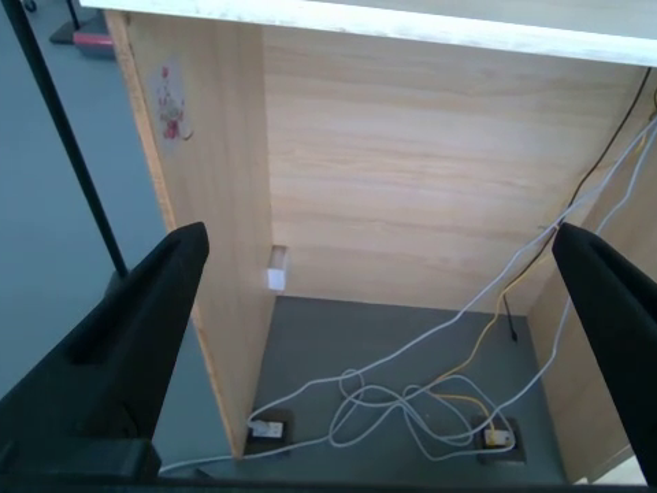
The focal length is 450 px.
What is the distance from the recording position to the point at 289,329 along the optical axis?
1187 mm

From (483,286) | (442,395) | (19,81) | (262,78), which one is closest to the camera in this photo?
(262,78)

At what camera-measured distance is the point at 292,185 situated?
3.290 ft

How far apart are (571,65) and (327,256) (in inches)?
26.06

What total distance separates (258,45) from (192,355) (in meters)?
0.735

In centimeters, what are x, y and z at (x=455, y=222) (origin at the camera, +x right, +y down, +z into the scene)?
(29.4, -5.5, 104.1)

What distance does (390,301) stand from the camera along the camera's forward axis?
4.126ft

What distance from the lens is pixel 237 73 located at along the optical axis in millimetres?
654

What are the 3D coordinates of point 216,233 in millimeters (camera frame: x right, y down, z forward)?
(-150, -17, 625)

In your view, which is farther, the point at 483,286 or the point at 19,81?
the point at 19,81

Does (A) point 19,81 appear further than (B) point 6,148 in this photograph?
Yes

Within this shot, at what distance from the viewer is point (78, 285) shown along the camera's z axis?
4.028 ft

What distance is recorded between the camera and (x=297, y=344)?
3.811 feet

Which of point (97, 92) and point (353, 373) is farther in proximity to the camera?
point (97, 92)

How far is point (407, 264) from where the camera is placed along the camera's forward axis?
3.782 feet

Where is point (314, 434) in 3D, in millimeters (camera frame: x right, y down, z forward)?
(-31, 426, 1025)

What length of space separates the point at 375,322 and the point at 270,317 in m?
0.279

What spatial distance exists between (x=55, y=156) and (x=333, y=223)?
101.4cm

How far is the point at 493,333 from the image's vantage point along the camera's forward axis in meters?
1.205

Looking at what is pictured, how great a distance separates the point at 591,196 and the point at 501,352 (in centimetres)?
45.8

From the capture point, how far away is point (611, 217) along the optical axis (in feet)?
2.984

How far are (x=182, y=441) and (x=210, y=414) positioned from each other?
0.077 m

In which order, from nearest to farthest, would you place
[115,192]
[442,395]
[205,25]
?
[205,25] < [442,395] < [115,192]
